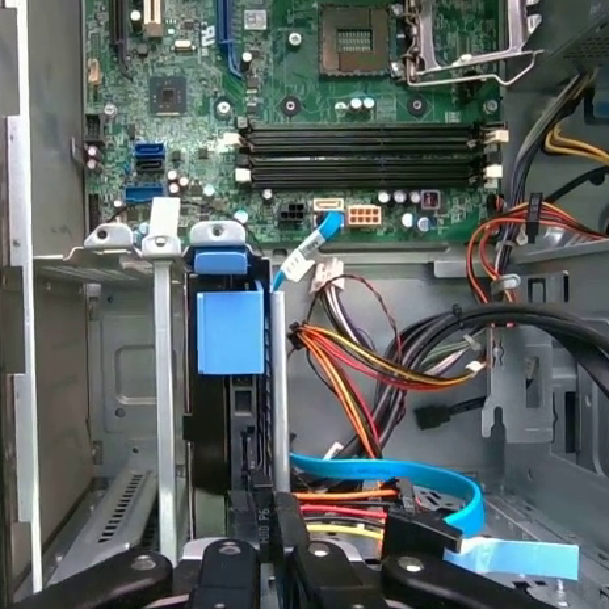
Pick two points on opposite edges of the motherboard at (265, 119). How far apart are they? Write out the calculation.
True size ≈ 24.5 cm
Opposite edges: (85, 119), (500, 119)
Apparent size = 500 − 85 = 415 px
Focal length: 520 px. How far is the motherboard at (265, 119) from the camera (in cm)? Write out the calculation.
Depth = focal length × true size ÷ apparent size = 520 × 24.5 ÷ 415 = 30.7 cm
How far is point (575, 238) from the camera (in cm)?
26.7
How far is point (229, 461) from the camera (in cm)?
17.1
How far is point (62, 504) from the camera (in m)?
0.243
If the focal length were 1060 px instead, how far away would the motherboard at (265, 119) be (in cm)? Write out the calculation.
Depth = focal length × true size ÷ apparent size = 1060 × 24.5 ÷ 415 = 62.6 cm
